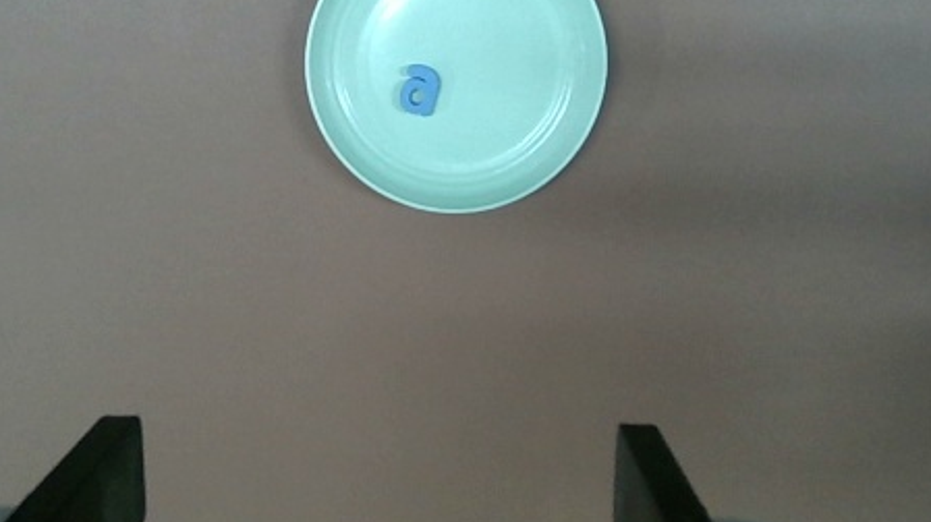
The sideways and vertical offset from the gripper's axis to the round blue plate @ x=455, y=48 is 2.6 cm to the right and 10.4 cm up.
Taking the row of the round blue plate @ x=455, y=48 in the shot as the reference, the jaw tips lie below it.
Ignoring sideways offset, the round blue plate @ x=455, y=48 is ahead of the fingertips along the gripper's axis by 39.7 cm.
